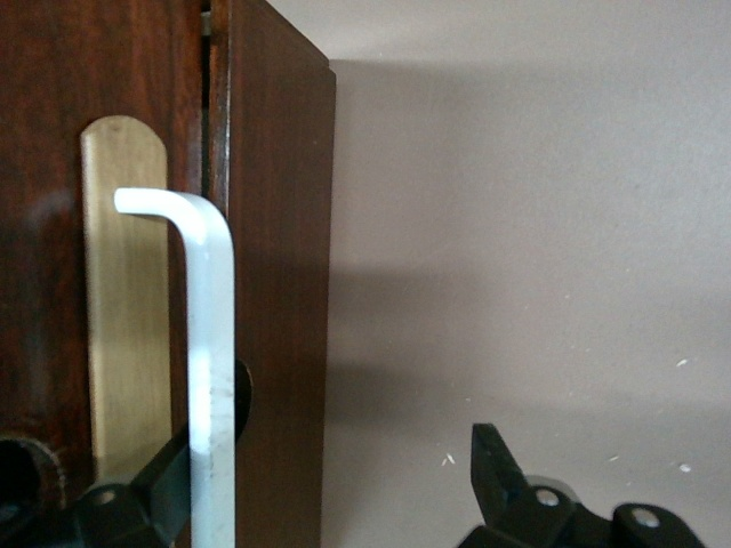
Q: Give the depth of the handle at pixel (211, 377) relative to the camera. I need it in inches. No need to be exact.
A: 5 inches
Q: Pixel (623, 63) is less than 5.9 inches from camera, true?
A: no
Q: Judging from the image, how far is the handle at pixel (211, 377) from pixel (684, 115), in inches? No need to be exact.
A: 9 inches
